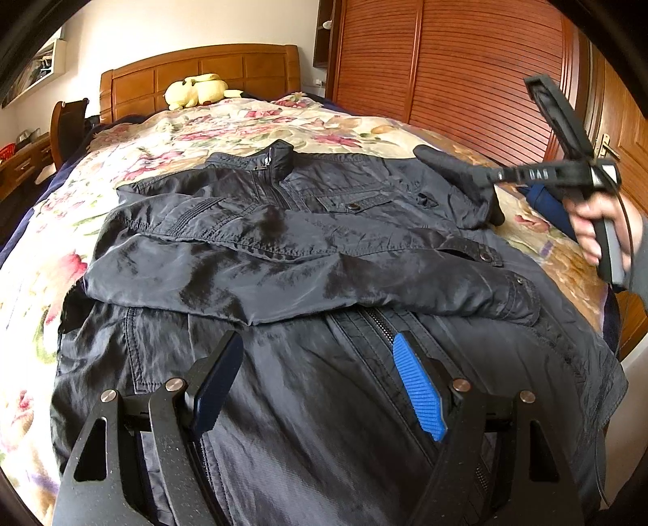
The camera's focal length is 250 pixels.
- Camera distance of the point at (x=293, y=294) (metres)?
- 0.18 metres
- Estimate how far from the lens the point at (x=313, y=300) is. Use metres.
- 0.17 metres
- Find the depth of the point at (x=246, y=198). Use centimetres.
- 31 centimetres
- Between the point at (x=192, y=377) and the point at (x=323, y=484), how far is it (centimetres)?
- 8 centimetres
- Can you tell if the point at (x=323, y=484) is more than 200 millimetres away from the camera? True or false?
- false
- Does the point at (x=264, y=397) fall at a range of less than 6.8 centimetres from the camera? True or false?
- false
